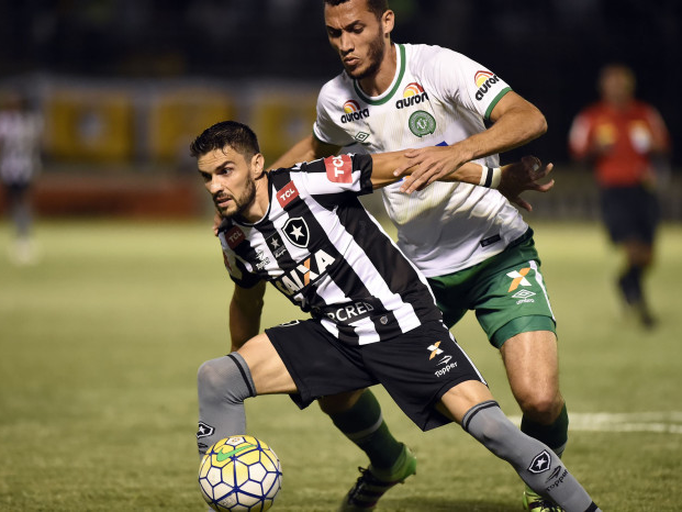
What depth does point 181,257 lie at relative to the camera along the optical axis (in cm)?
3880

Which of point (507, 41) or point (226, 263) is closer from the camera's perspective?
point (226, 263)

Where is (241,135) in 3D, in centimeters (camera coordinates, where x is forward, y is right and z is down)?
(869, -40, -48)

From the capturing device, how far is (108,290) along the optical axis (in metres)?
29.1

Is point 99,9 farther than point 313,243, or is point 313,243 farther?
point 99,9

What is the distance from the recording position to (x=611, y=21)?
6739 centimetres

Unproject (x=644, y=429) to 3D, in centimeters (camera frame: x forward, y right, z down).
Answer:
(1323, 185, 106)

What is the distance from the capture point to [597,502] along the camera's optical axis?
9947mm

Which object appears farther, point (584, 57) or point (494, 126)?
point (584, 57)

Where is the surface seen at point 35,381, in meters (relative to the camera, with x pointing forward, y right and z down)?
(16.87, -2.37, 0.98)

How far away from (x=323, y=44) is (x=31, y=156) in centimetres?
2560

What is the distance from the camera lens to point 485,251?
986 cm

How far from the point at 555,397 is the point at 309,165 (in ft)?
4.65

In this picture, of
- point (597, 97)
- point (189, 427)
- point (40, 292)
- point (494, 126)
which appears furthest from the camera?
point (597, 97)

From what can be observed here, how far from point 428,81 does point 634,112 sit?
14165 mm

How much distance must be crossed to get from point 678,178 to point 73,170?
17192 mm

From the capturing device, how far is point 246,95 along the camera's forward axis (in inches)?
2565

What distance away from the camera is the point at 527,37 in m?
66.3

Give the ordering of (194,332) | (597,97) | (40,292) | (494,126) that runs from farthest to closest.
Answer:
(597,97) > (40,292) > (194,332) > (494,126)

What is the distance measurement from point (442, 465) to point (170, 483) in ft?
5.48

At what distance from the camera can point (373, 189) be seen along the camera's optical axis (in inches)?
342

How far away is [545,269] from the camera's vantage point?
1327 inches

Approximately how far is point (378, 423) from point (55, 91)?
5431 centimetres
